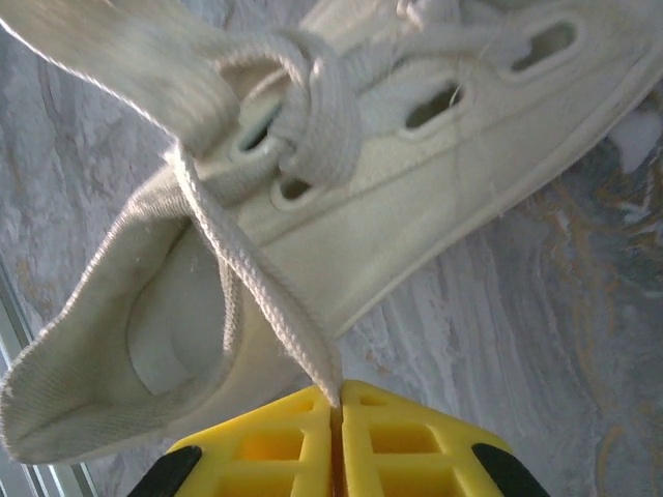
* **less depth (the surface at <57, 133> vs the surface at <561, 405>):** The surface at <561, 405>
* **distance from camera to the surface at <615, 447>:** 14.6 centimetres
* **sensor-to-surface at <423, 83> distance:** 9.9 centimetres
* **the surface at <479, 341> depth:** 15.8 centimetres
